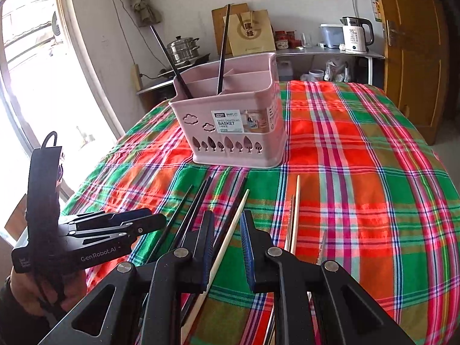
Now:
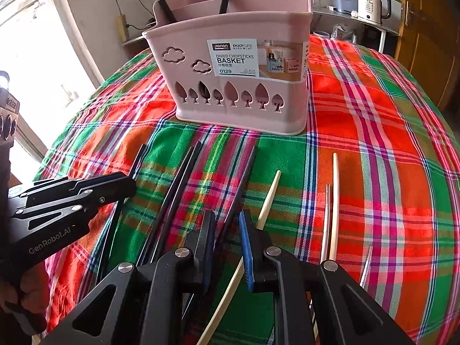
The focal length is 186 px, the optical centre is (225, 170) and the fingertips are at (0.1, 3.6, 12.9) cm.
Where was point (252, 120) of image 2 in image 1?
[243, 160]
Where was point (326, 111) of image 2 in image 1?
[297, 148]
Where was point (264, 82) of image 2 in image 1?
[247, 135]
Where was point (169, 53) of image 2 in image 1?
[187, 118]
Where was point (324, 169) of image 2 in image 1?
[291, 186]
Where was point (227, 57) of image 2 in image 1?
[224, 121]
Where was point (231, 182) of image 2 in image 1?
[230, 200]
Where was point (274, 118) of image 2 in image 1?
[257, 158]
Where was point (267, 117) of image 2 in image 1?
[253, 157]
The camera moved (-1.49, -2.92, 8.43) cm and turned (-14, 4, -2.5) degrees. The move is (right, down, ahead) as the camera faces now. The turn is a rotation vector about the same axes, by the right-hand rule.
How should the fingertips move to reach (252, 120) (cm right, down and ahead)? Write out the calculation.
Same point in image 1: (243, 160)
Lens distortion: small
With the camera's turn undone = (243, 160) rotated by (14, -4, 2.5) degrees = (232, 114)
Shift in x = 232 − 252 = -20 px
Pixels from centre = 232 − 225 = 7 px
Depth = (focal length × move right − pixels from centre × move ahead) ÷ shift = (186 × (-1.49) − 7 × 8.43) ÷ (-20) = (-277.14 − 59.01) ÷ (-20) = -336.15 ÷ (-20) = 16.8 cm
Right of the camera = (x − centre x) × depth ÷ focal length = (252 − 225) × 16.8 ÷ 186 = 2.4 cm
Down from the camera = (y − centre y) × depth ÷ focal length = (120 − 170) × 16.8 ÷ 186 = -4.5 cm
Offset = (right, down, depth) − fingertips = (2.4, -4.5, 16.8) − (0.1, 3.6, 12.9) = (2.3, -8.1, 3.9) cm
Would the fingertips close on that exact spot? no
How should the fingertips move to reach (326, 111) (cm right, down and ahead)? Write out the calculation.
Same point in image 1: (297, 148)
Lens distortion: too large to triangulate
Depth ≈ 17.0 cm
Right of the camera ≈ 10.8 cm
Down from the camera ≈ -6.2 cm
Offset = (right, down, depth) − fingertips = (10.8, -6.2, 17.0) − (0.1, 3.6, 12.9) = (10.7, -9.8, 4.1) cm
Would the fingertips close on that exact spot? no
